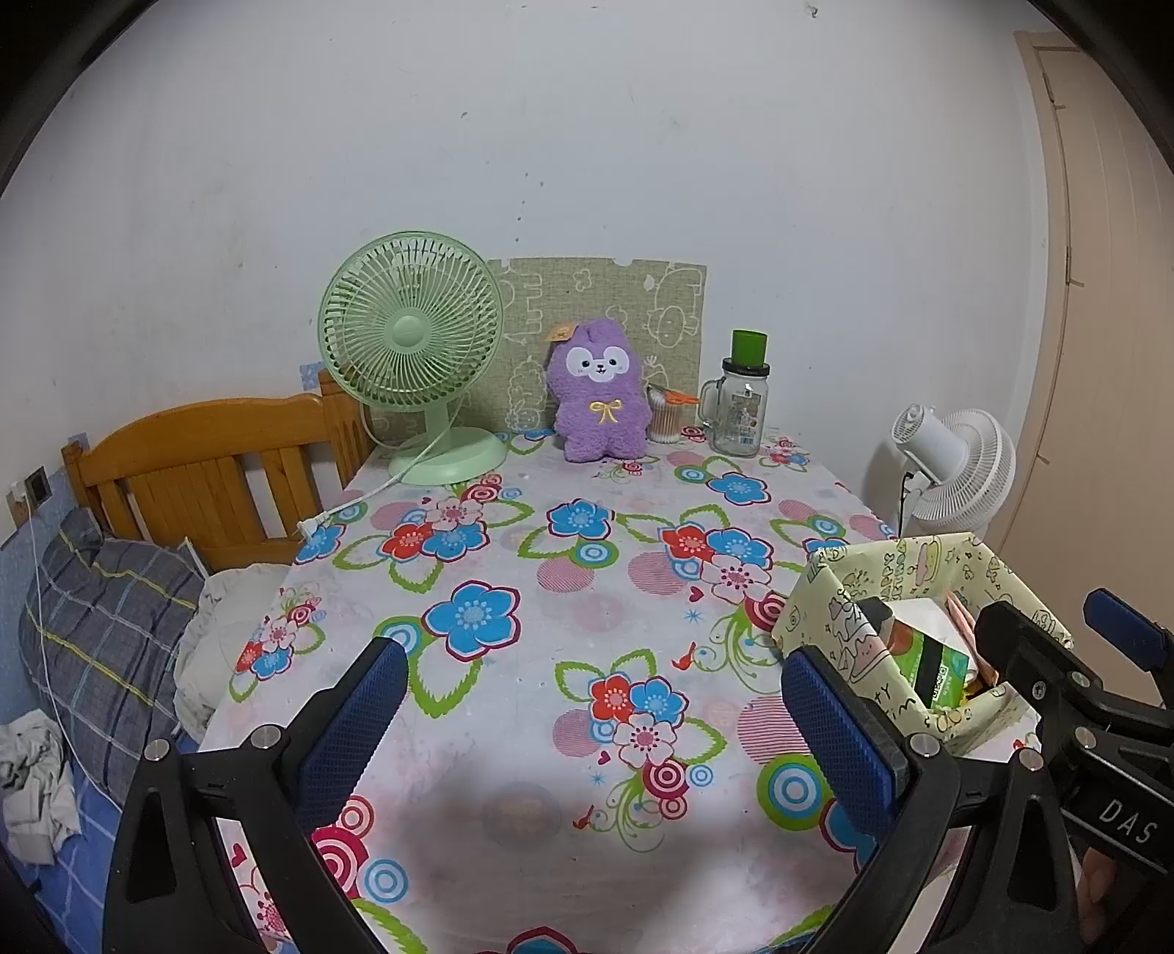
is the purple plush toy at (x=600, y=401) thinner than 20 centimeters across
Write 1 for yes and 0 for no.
1
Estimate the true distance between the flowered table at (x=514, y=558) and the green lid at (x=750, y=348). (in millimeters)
around 435 millimeters
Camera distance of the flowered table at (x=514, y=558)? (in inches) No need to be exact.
around 17 inches
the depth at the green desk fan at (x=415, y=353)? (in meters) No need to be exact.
around 0.44 meters
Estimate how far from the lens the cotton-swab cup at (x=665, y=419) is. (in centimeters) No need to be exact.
around 68 centimeters
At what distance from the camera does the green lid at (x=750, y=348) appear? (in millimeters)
around 585 millimeters
